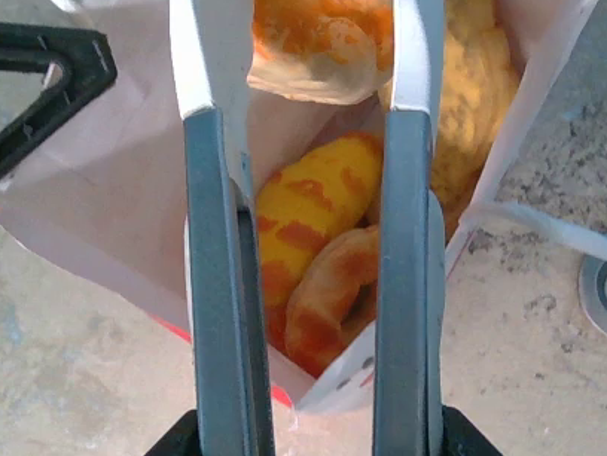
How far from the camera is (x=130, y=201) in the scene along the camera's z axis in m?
0.227

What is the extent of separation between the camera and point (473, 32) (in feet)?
0.925

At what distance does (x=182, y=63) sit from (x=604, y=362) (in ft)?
1.199

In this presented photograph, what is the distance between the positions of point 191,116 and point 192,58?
0.012 m

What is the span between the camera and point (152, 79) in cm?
21.7

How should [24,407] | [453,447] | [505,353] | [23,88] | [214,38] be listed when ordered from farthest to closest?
[23,88] → [24,407] → [505,353] → [214,38] → [453,447]

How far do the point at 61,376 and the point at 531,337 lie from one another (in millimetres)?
333

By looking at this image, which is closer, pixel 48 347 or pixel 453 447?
pixel 453 447

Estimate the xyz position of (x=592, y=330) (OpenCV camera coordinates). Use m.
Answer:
(0.192, 0.068, 0.380)

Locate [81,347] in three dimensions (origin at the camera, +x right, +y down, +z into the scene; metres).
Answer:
(-0.163, 0.088, 0.427)

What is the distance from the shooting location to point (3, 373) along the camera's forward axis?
430 millimetres

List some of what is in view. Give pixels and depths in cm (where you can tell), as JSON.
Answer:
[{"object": "striped yellow roll", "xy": [305, 201]}, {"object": "tall pale pastry", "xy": [479, 51], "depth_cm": 28.6}, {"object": "glazed ring", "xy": [335, 295]}]

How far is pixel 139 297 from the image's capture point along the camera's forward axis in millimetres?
165

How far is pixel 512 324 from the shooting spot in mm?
389

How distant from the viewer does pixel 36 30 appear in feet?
0.539

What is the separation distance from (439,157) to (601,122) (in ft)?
0.549

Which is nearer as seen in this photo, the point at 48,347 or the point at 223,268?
the point at 223,268

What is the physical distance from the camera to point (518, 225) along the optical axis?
0.407 metres
